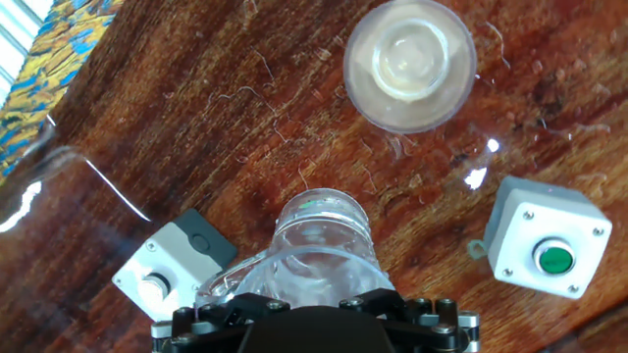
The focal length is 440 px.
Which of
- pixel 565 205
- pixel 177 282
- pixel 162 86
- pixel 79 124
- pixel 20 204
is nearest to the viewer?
pixel 565 205

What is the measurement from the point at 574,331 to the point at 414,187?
0.729ft

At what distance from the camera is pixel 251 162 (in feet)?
1.533

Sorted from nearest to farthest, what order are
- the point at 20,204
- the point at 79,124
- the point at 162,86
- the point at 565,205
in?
the point at 565,205
the point at 162,86
the point at 79,124
the point at 20,204

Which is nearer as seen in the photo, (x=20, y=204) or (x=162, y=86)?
(x=162, y=86)

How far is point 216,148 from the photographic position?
471 millimetres

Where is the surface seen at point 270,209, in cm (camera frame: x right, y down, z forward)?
(-5.2, 2.9, 48.0)

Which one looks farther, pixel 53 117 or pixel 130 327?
pixel 130 327

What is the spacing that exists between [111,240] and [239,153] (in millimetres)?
208

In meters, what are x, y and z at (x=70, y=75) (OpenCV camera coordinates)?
(-0.267, -0.116, 0.480)

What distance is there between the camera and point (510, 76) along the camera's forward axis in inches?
15.32

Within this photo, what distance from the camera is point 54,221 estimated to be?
547 millimetres

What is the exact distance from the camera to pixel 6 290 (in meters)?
0.602

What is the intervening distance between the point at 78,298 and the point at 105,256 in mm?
84

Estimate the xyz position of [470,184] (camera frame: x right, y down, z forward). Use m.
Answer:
(0.147, 0.002, 0.427)

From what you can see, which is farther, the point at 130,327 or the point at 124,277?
the point at 130,327

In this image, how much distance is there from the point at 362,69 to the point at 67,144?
1.294 feet

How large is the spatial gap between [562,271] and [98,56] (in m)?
0.481

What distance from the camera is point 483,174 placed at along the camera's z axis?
42.1cm

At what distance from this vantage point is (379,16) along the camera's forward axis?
0.852 feet

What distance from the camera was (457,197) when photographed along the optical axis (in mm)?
433

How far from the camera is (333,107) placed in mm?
430

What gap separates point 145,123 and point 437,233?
0.329m
